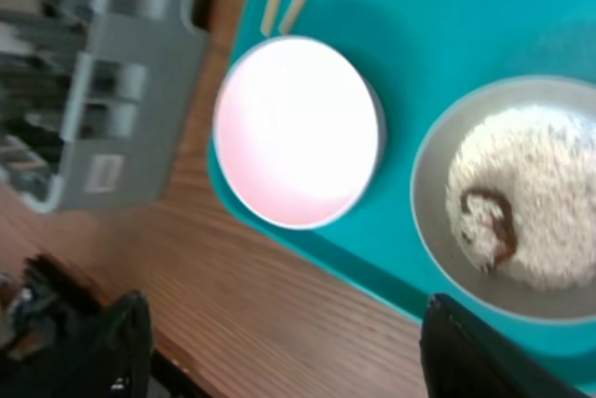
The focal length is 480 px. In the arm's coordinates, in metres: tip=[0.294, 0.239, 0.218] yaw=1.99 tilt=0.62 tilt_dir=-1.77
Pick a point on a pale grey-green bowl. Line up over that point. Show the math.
Pale grey-green bowl: pixel (573, 305)
Going straight down, the gripper lands at: (471, 177)
Gap right in the picture ≈ 0.054 m
Gap up in the picture ≈ -0.058 m
Picture right, in the arm's axes = (cos(yaw), sin(yaw)) = (cos(1.99), sin(1.99)) = (-0.407, 0.913)
Picture up, in the arm's axes = (-sin(yaw), cos(yaw)) = (-0.913, -0.407)
Move = gap right × picture right + gap up × picture up = 0.054 × (-0.407, 0.913) + (-0.058) × (-0.913, -0.407) = (0.031, 0.073) m
Goal = tip + move = (0.294, 0.239) + (0.031, 0.073) = (0.325, 0.312) m
Length of the move = √(0.031² + 0.073²) = 0.079 m
Already lined up (within 0.02 m)? 0.079 ≥ 0.02, so no
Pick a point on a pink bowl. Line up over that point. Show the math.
Pink bowl: pixel (299, 116)
Going straight down, the gripper lands at: (471, 177)
Gap right in the picture ≈ -0.120 m
Gap up in the picture ≈ 0.031 m
Picture right, in the arm's axes = (cos(yaw), sin(yaw)) = (cos(1.99), sin(1.99)) = (-0.407, 0.913)
Picture up, in the arm's axes = (-sin(yaw), cos(yaw)) = (-0.913, -0.407)
Move = gap right × picture right + gap up × picture up = -0.120 × (-0.407, 0.913) + 0.031 × (-0.913, -0.407) = (0.021, -0.122) m
Goal = tip + move = (0.294, 0.239) + (0.021, -0.122) = (0.315, 0.117) m
Length of the move = √(0.021² + (-0.122)²) = 0.124 m
Already lined up (within 0.02 m)? 0.124 ≥ 0.02, so no
